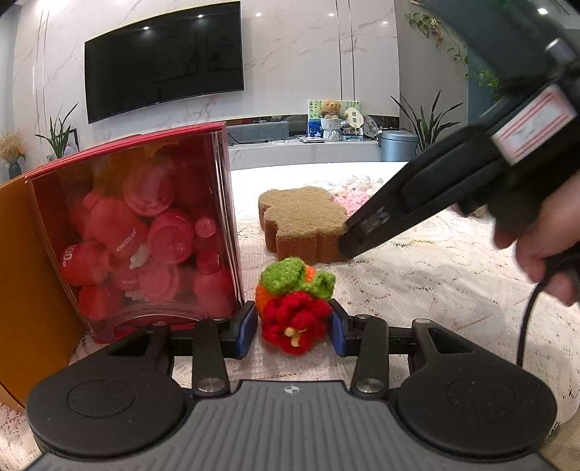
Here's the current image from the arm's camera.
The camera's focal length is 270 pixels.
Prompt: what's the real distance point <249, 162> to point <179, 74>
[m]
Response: Looks like 0.81 metres.

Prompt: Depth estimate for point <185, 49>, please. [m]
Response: The depth is 1.36 metres.

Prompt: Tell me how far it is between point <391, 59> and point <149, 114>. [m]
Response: Straight line: 1.88 metres.

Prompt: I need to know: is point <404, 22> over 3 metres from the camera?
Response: no

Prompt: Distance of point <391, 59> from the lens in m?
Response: I'd say 1.64 metres.

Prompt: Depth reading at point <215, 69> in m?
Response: Estimated at 1.47 metres.

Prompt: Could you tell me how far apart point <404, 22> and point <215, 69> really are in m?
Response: I get 1.54 metres.

